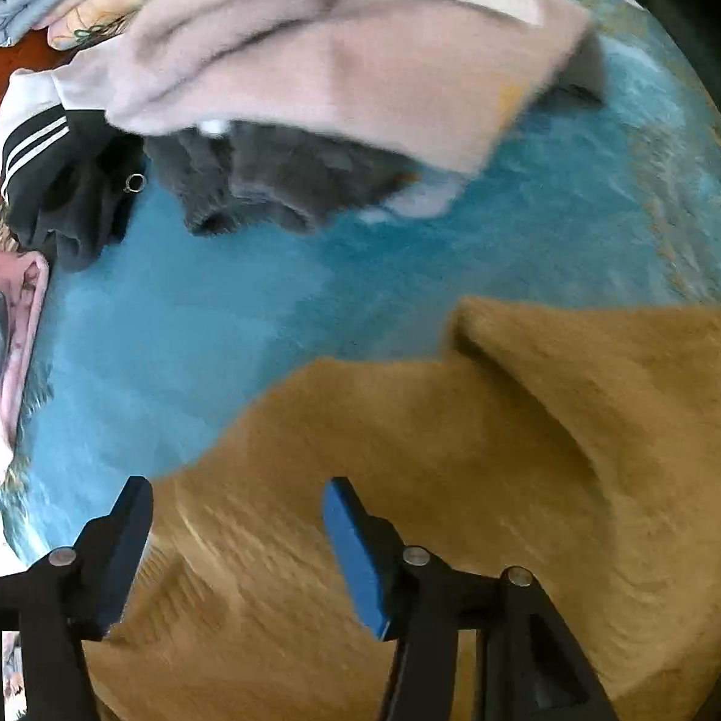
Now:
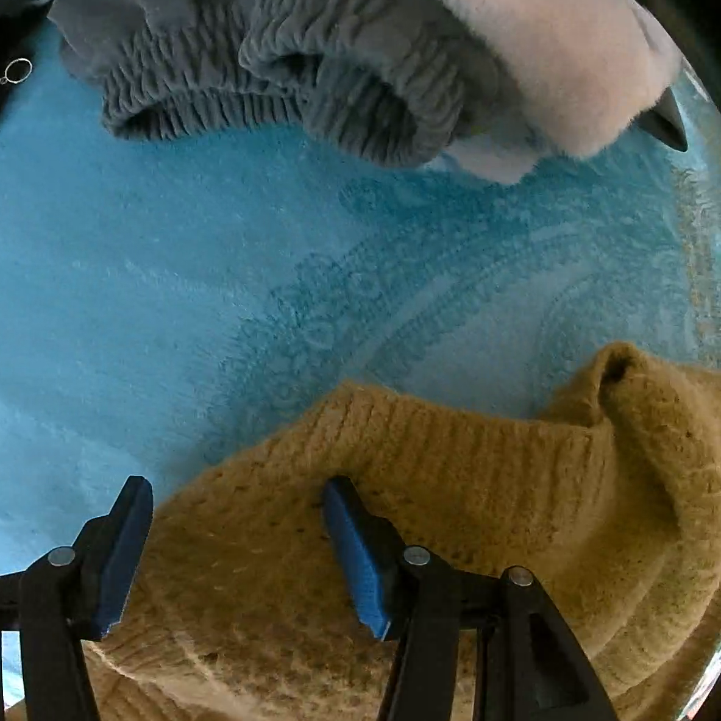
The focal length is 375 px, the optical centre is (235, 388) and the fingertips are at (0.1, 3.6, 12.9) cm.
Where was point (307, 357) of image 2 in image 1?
[301, 355]
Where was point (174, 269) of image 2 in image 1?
[231, 309]
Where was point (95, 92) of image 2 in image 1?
[180, 205]
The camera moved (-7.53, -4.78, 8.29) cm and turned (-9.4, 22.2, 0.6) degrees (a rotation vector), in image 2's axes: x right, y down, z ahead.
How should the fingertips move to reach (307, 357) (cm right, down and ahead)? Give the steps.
In image 1: (301, 355)
Lens distortion: small
Corrected for the turn = (301, 355) rotated by (9.4, -22.2, -0.6) degrees = (153, 290)
Parallax in x = 153 − 307 = -154 px
Pixels from centre = 153 − 235 = -82 px
Depth = (focal length × move right − pixels from centre × move ahead) ÷ parallax = (375 × (-7.53) − (-82) × 8.29) ÷ (-154) = (-2823.75 − (-679.78)) ÷ (-154) = -2143.97 ÷ (-154) = 13.9 cm
Right of the camera = (x − centre x) × depth ÷ focal length = (307 − 235) × 13.9 ÷ 375 = 2.7 cm
Down from the camera = (y − centre y) × depth ÷ focal length = (357 − 388) × 13.9 ÷ 375 = -1.1 cm
From the fingertips = (right, down, depth) − fingertips = (2.7, -1.1, 13.9) − (0.1, 3.6, 12.9) = (2.6, -4.7, 1.0) cm
Is that point where the fingertips would close? no
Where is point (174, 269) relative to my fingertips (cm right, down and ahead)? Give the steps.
In image 1: (231, 309)
Lens distortion: small
Corrected for the turn = (231, 309) rotated by (9.4, -22.2, -0.6) degrees = (71, 232)
Parallax in x = 71 − 174 = -103 px
Pixels from centre = 71 − 235 = -164 px
Depth = (focal length × move right − pixels from centre × move ahead) ÷ parallax = (375 × (-7.53) − (-164) × 8.29) ÷ (-103) = (-2823.75 − (-1359.56)) ÷ (-103) = -1464.19 ÷ (-103) = 14.2 cm
Right of the camera ≈ -2.5 cm
Down from the camera ≈ -4.7 cm
From the fingertips = (right, down, depth) − fingertips = (-2.5, -4.7, 14.2) − (0.1, 3.6, 12.9) = (-2.6, -8.3, 1.3) cm
Is that point where the fingertips would close? no
